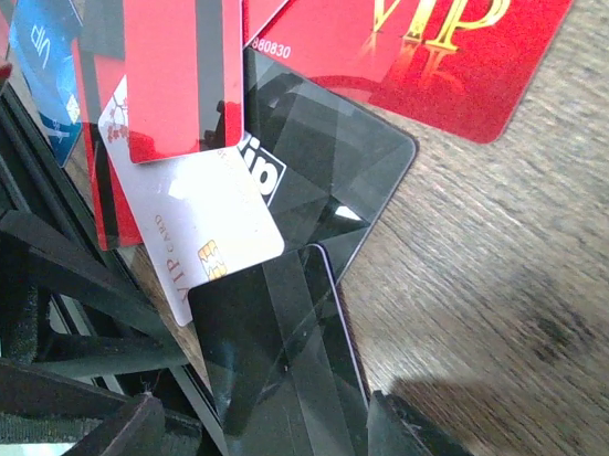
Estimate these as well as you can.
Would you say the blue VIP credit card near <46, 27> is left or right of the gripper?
Left.
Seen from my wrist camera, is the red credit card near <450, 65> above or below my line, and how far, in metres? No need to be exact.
Up by 0.07 m.
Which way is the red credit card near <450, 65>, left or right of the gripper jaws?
Right.
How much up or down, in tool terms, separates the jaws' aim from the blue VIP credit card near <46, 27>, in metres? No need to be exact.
Up by 0.09 m.
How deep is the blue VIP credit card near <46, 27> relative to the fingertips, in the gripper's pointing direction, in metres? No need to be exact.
Roughly 0.14 m.
